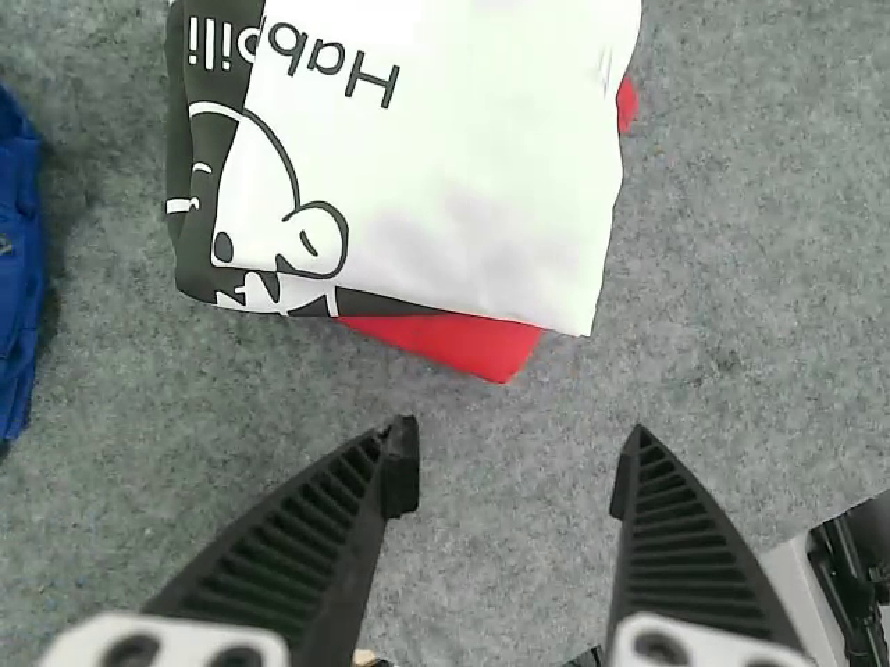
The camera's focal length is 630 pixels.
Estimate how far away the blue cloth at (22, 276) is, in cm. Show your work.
Actual size ≈ 12.7 cm
Opposite edges: (22, 113), (22, 430)
Apparent size = 430 - 113 = 317 px
Depth = focal length × actual size / apparent size = 630 × 12.7 / 317 = 25.2 cm
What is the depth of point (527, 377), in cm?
29.5
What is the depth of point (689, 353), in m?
0.311
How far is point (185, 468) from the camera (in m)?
0.266
